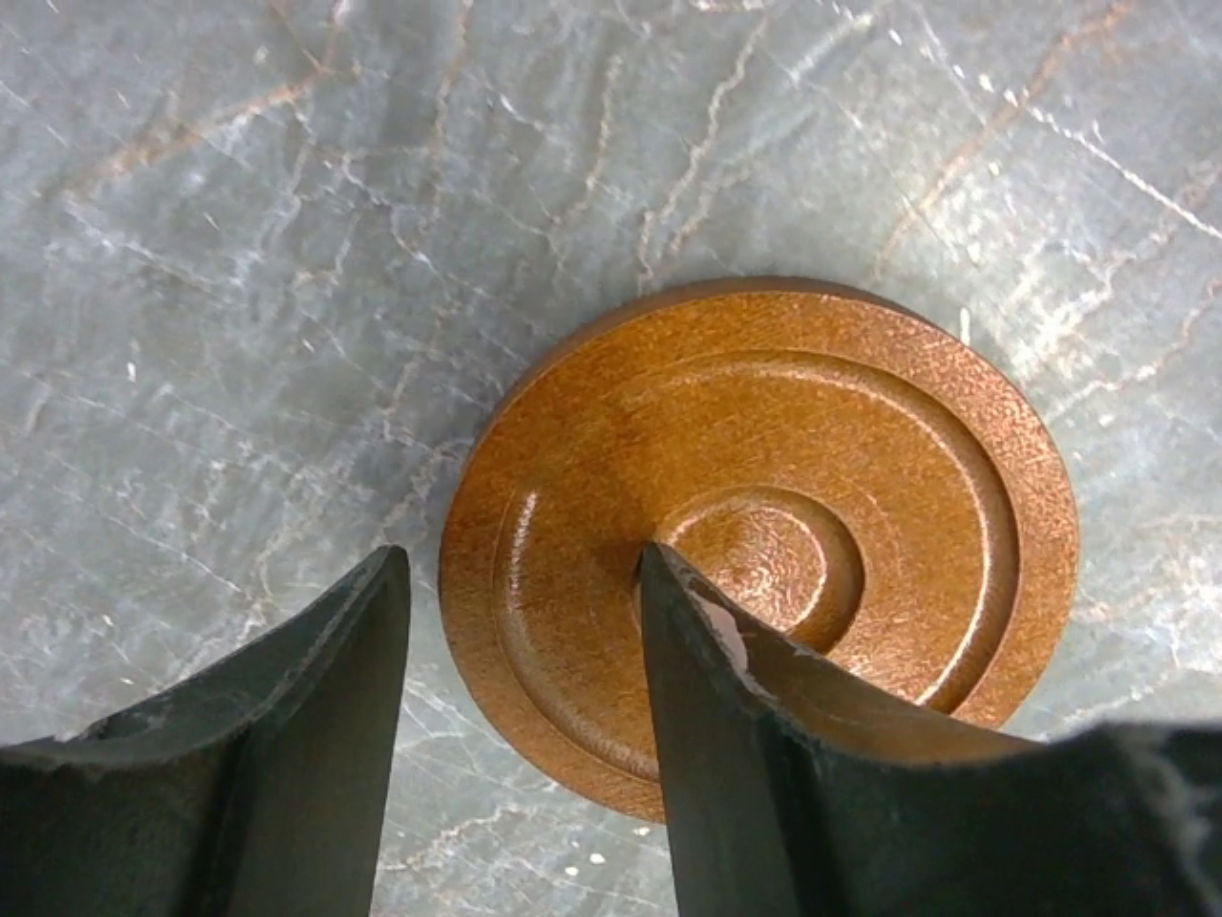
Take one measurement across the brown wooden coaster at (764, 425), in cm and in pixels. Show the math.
True span ≈ 10.6 cm
Edge pixels: (443, 616), (1052, 447)
Apparent span = √((1052 - 443)² + (616 - 447)²) = 632 px
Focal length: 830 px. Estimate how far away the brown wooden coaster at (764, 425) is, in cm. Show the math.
Depth = focal length · true span / apparent span = 830 · 10.6 / 632 = 13.9 cm
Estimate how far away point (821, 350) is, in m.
0.13
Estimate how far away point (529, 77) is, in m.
0.13
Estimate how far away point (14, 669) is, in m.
0.18
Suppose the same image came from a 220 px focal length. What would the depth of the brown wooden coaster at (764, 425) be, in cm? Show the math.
Depth = focal length · true span / apparent span = 220 · 10.6 / 632 = 3.7 cm
